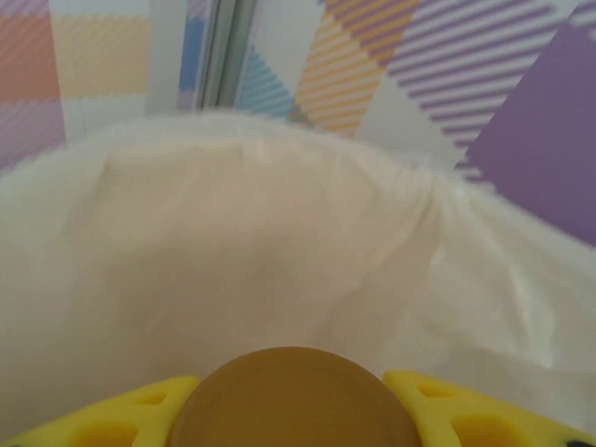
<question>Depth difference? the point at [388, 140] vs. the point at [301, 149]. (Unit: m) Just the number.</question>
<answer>0.175</answer>
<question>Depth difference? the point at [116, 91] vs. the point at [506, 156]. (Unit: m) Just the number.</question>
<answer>0.217</answer>
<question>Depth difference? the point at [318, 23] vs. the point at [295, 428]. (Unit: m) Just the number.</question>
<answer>0.298</answer>
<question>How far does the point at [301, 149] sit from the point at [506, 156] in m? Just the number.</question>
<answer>0.155</answer>
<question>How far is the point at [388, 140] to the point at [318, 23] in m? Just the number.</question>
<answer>0.123</answer>
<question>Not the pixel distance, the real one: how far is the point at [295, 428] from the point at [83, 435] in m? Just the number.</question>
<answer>0.034</answer>
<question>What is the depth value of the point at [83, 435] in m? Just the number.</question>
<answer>0.068</answer>
